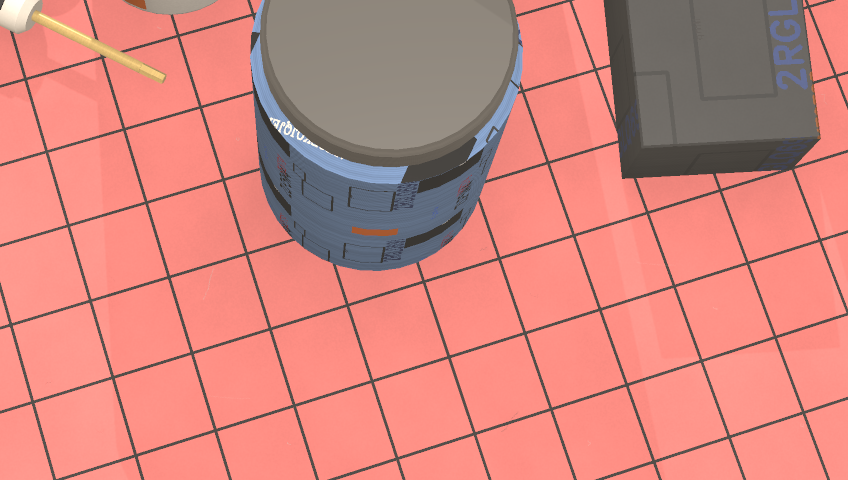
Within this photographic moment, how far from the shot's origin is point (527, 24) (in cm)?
73.1

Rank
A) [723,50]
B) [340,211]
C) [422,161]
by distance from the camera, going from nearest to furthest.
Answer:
1. [422,161]
2. [340,211]
3. [723,50]

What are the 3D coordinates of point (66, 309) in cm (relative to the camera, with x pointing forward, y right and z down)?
(69.2, -13.7, 2.7)

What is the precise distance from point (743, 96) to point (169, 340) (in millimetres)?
237

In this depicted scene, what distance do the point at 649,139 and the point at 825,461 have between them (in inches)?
5.64

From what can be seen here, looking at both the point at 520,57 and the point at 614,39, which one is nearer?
the point at 520,57

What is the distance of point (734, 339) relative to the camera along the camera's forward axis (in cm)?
70.6

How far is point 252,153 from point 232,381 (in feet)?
0.298

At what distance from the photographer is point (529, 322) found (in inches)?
27.65

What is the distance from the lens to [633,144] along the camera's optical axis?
0.691 metres

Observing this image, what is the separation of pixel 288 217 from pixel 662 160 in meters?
0.146

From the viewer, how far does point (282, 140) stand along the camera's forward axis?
58.1 cm

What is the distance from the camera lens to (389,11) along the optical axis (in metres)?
0.567

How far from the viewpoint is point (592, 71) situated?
728mm

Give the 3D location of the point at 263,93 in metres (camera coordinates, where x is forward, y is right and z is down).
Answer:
(0.577, -0.051, -0.047)

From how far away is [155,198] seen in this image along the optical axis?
704mm

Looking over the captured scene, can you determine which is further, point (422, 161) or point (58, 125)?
point (58, 125)
